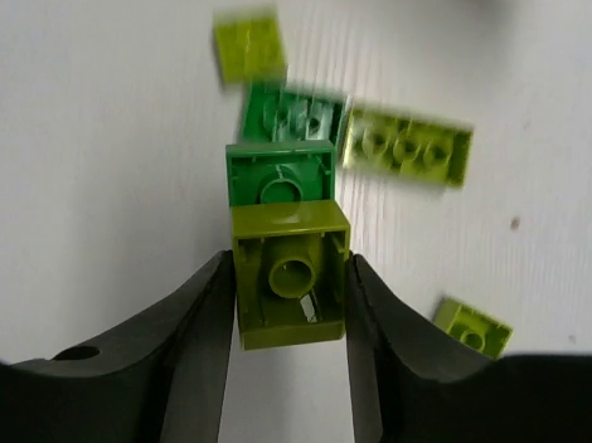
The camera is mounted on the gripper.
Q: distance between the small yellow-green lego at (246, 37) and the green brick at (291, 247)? ~14.1 cm
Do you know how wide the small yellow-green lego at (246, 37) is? ~3.1 cm
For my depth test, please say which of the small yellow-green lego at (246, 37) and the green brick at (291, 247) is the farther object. The small yellow-green lego
